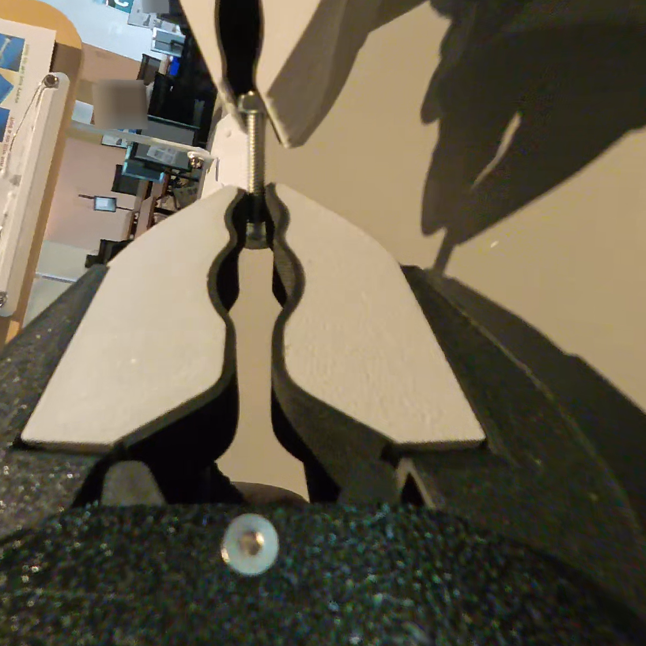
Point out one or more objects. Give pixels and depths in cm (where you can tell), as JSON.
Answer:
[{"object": "nut", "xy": [249, 102]}, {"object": "grey tabletop", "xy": [637, 216], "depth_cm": 11.0}]

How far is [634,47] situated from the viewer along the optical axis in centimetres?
11.1

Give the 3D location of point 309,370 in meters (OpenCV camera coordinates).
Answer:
(-0.003, 0.007, 0.078)

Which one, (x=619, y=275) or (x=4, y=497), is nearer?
(x=4, y=497)

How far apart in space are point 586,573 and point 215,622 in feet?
0.136

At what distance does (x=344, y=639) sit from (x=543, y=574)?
0.023 meters

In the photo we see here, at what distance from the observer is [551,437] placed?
7.6 cm

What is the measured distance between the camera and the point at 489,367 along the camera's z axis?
8.4cm

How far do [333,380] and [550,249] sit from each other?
0.080 meters

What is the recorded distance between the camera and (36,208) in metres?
0.358

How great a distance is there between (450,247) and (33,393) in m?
0.127

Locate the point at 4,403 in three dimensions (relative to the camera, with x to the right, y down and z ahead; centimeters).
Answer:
(-4.7, 1.2, 6.6)

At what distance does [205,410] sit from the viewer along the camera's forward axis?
7.1cm

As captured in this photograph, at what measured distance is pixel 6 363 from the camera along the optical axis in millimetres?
71

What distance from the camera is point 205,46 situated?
111mm

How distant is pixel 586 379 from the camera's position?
118 mm
